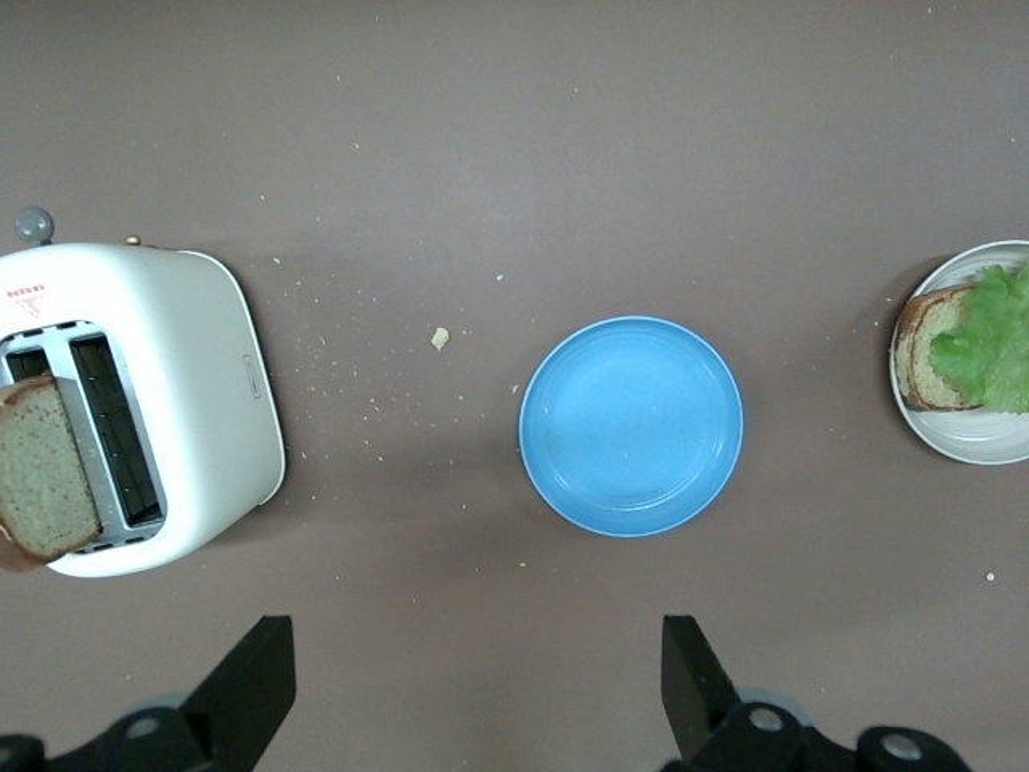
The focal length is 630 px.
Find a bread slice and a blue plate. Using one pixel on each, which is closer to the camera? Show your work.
Bread slice: at (49, 507), depth ≈ 37.4 cm
Blue plate: at (631, 427), depth ≈ 56.6 cm
Comparison: 37.4 < 56.6
Closer: bread slice
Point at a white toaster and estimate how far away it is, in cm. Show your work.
Pixel: (145, 336)
Edges: (97, 245), (181, 556)
Size in the image = √((181 − 97)² + (556 − 245)²) = 322 px
Real size ≈ 20.9 cm
Depth = focal length × real size ÷ size in the image = 630 × 20.9 ÷ 322 = 40.9 cm
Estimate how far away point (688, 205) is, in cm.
54.5
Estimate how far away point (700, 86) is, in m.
0.531
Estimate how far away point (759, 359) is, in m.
0.566
